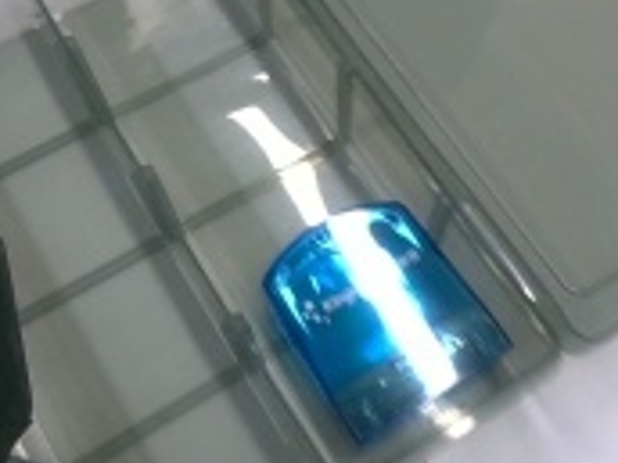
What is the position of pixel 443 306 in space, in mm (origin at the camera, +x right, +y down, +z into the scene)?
(36, 20, 207)

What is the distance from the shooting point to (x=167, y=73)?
0.268 meters

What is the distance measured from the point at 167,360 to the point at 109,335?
1.9cm

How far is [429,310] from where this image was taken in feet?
0.679

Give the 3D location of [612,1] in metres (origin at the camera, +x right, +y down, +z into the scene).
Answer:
(0.108, -0.081, 0.275)

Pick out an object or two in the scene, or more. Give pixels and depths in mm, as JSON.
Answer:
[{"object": "lid", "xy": [565, 62], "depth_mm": 265}]

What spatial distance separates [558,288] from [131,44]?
164 millimetres

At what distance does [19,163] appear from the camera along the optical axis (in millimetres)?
256

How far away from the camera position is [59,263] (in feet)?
0.791

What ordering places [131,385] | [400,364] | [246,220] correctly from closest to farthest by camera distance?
[400,364] → [131,385] → [246,220]

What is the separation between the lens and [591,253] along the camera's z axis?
22.6 cm

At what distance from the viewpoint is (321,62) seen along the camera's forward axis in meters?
0.245

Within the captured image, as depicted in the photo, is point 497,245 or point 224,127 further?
point 224,127

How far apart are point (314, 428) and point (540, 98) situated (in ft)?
0.433

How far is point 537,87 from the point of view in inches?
10.25

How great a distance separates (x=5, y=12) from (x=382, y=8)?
125 millimetres

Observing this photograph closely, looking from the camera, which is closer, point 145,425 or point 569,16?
point 145,425

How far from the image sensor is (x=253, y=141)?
256mm
